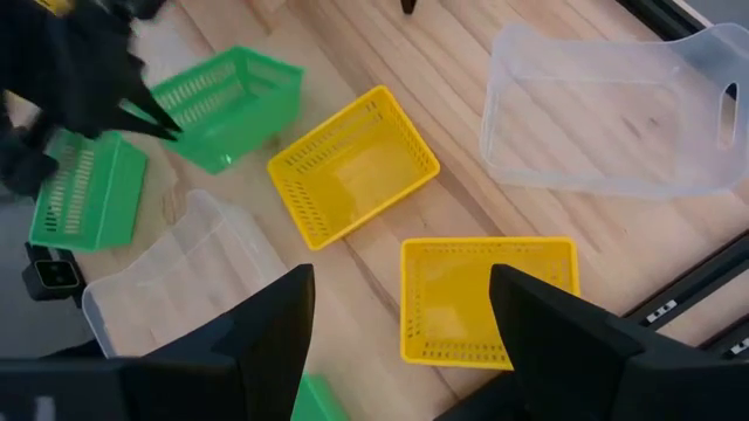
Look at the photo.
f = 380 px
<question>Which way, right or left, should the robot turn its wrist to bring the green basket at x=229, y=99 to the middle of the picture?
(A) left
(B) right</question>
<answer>(A) left</answer>
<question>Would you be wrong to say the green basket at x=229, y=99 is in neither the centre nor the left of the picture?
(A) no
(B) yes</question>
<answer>(B) yes</answer>
